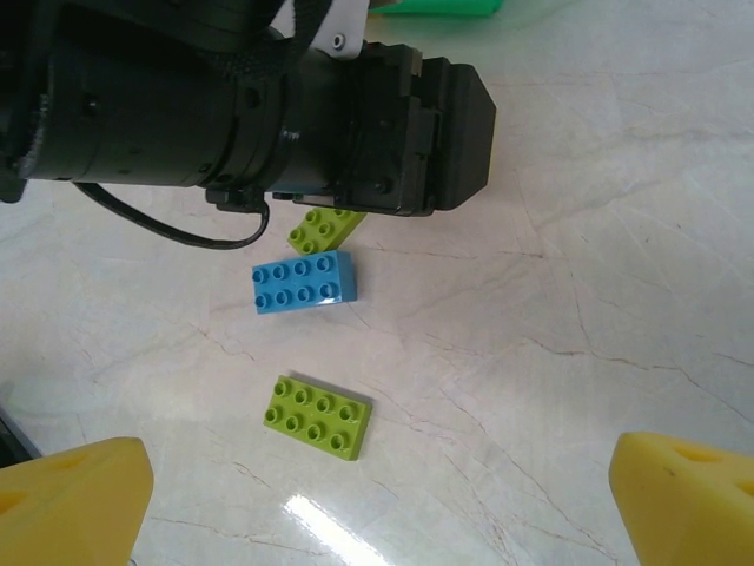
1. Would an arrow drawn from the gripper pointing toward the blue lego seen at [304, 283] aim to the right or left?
left
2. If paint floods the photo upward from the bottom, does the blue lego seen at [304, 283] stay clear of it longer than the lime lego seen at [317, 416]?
yes
